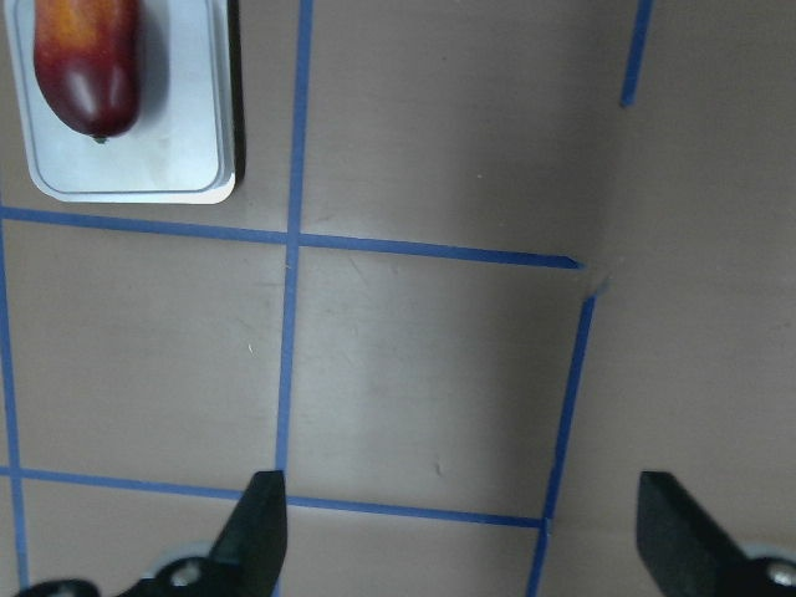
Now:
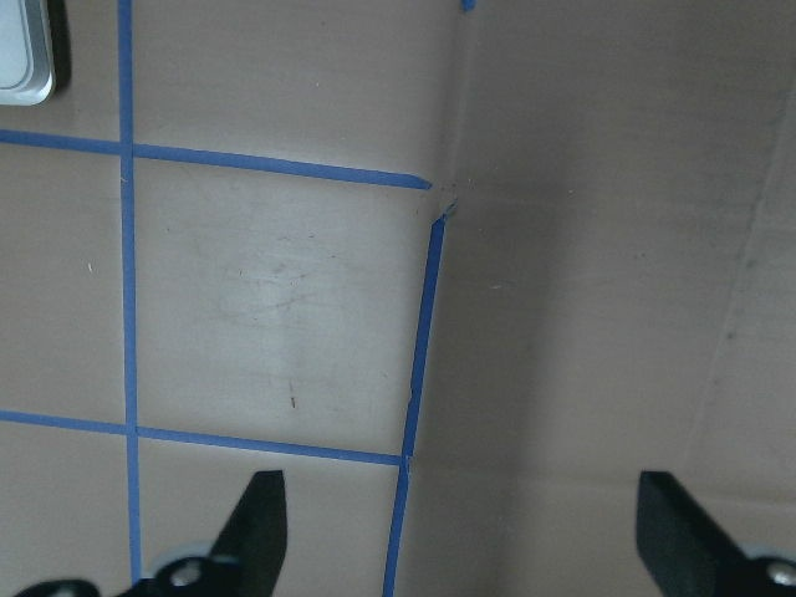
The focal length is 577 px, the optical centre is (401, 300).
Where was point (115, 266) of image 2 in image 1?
[275, 346]
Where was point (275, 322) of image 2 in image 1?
[426, 395]
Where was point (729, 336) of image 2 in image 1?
out of view
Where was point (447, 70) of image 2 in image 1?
[602, 160]
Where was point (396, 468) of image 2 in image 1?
[536, 530]
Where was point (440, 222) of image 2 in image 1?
[591, 299]
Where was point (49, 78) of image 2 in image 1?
[230, 179]
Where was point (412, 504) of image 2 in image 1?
[550, 564]
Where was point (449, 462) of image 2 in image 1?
[588, 524]
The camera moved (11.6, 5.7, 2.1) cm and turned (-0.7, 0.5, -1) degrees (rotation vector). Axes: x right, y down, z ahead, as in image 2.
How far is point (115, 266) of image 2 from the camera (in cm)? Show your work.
In image 1: (275, 346)
Lens distortion: small
Without the rotation = (275, 346) rotated by (0.7, -0.5, 1) degrees = (269, 337)
Parallax in x = 269 − 115 = 154 px
Pixels from centre = 269 − 401 = -132 px
Depth = (focal length × move right − pixels from centre × move ahead) / parallax = (577 × 11.6 − (-132) × 2.1) / 154 = (6693.2 − (-277.2)) / 154 = 6970.4 / 154 = 45.3 cm
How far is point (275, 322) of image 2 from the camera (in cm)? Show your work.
In image 1: (426, 395)
Lens distortion: small
Without the rotation = (426, 395) rotated by (0.7, -0.5, 1) degrees = (419, 388)
Parallax in x = 419 − 275 = 144 px
Pixels from centre = 419 − 401 = 18 px
Depth = (focal length × move right − pixels from centre × move ahead) / parallax = (577 × 11.6 − 18 × 2.1) / 144 = (6693.2 − 37.8) / 144 = 6655.4 / 144 = 46.2 cm
